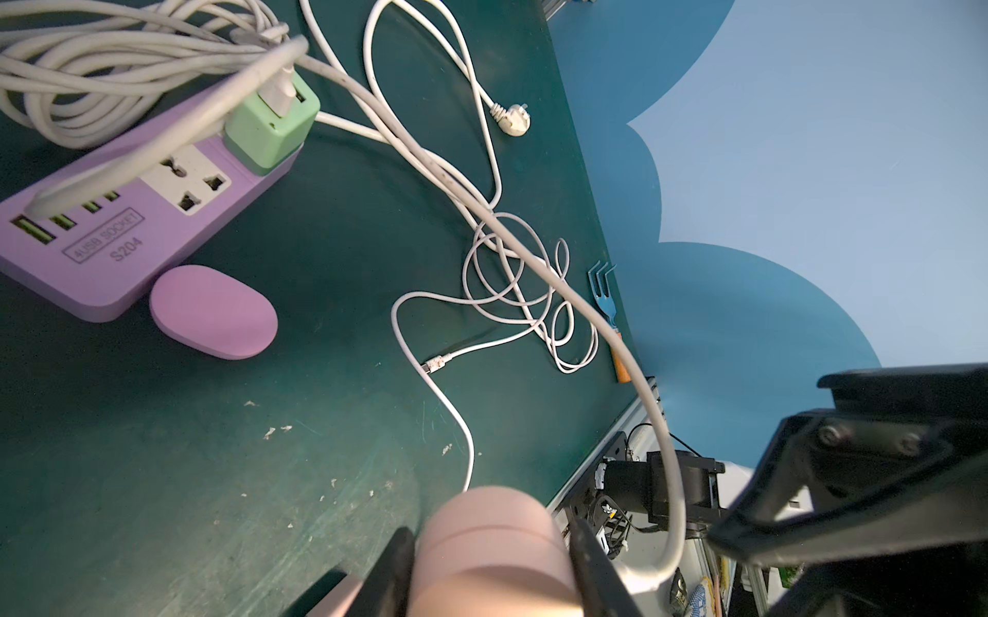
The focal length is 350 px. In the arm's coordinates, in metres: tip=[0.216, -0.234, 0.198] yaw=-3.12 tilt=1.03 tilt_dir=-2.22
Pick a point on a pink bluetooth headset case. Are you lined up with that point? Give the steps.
Pink bluetooth headset case: pixel (492, 545)
Spot straight below the gripper: (487, 532)
Offset right in the image ≈ -0.015 m
Offset up in the image ≈ 0.002 m
Image right, in the arm's axes = (cos(yaw), sin(yaw)) = (cos(-3.12), sin(-3.12)) = (-1.000, -0.022)
Image up, in the arm's axes = (-sin(yaw), cos(yaw)) = (0.022, -1.000)
Move = offset right * image right + offset up * image up = -0.015 * (-1.000, -0.022) + 0.002 * (0.022, -1.000) = (0.015, -0.002) m
Goal = tip + move = (0.216, -0.234) + (0.015, -0.002) = (0.231, -0.236) m
Distance to move = sqrt(0.015^2 + (-0.002)^2) = 0.015 m
Lined up (within 0.02 m)? 0.015 < 0.02, so yes
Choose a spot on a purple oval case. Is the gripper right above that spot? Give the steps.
Purple oval case: pixel (214, 312)
Spot straight below the gripper: (487, 532)
Offset right in the image ≈ -0.050 m
Offset up in the image ≈ 0.086 m
Image right, in the arm's axes = (cos(yaw), sin(yaw)) = (cos(-3.12), sin(-3.12)) = (-1.000, -0.022)
Image up, in the arm's axes = (-sin(yaw), cos(yaw)) = (0.022, -1.000)
Move = offset right * image right + offset up * image up = -0.050 * (-1.000, -0.022) + 0.086 * (0.022, -1.000) = (0.052, -0.085) m
Goal = tip + move = (0.216, -0.234) + (0.052, -0.085) = (0.268, -0.319) m
Distance to move = sqrt(0.052^2 + (-0.085)^2) = 0.100 m
Lined up (within 0.02 m)? 0.100 >= 0.02, so no
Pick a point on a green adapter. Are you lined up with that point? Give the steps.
Green adapter: pixel (270, 125)
Spot straight below the gripper: (487, 532)
Offset right in the image ≈ -0.048 m
Offset up in the image ≈ 0.173 m
Image right, in the arm's axes = (cos(yaw), sin(yaw)) = (cos(-3.12), sin(-3.12)) = (-1.000, -0.022)
Image up, in the arm's axes = (-sin(yaw), cos(yaw)) = (0.022, -1.000)
Move = offset right * image right + offset up * image up = -0.048 * (-1.000, -0.022) + 0.173 * (0.022, -1.000) = (0.052, -0.172) m
Goal = tip + move = (0.216, -0.234) + (0.052, -0.172) = (0.268, -0.406) m
Distance to move = sqrt(0.052^2 + (-0.172)^2) = 0.180 m
Lined up (within 0.02 m)? 0.180 >= 0.02, so no
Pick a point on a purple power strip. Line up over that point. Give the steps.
Purple power strip: pixel (122, 224)
Spot straight below the gripper: (487, 532)
Offset right in the image ≈ -0.092 m
Offset up in the image ≈ 0.116 m
Image right, in the arm's axes = (cos(yaw), sin(yaw)) = (cos(-3.12), sin(-3.12)) = (-1.000, -0.022)
Image up, in the arm's axes = (-sin(yaw), cos(yaw)) = (0.022, -1.000)
Move = offset right * image right + offset up * image up = -0.092 * (-1.000, -0.022) + 0.116 * (0.022, -1.000) = (0.095, -0.114) m
Goal = tip + move = (0.216, -0.234) + (0.095, -0.114) = (0.311, -0.348) m
Distance to move = sqrt(0.095^2 + (-0.114)^2) = 0.148 m
Lined up before moving (within 0.02 m)? 0.148 >= 0.02, so no
